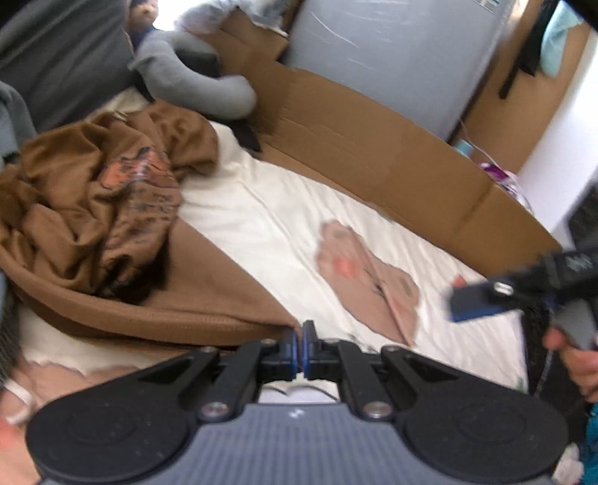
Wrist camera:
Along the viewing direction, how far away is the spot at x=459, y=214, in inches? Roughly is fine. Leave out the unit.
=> 20
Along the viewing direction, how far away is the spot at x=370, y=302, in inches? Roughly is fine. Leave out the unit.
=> 14
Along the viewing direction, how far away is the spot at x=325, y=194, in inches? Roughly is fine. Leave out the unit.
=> 20
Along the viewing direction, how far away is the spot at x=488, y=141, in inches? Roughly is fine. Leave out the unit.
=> 25
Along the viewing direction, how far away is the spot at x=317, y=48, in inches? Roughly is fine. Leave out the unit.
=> 20
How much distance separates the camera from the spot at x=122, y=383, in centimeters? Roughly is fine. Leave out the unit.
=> 6
